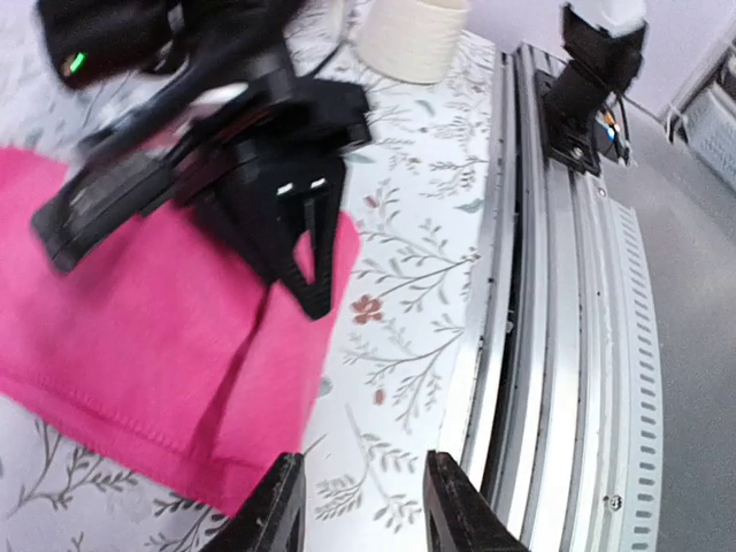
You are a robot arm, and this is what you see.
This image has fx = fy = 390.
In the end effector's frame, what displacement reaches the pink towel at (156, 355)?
3.9 in left, 0.8 in down, 2.7 in forward

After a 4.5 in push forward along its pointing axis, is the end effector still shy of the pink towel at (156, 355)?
no

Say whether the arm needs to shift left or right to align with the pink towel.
left

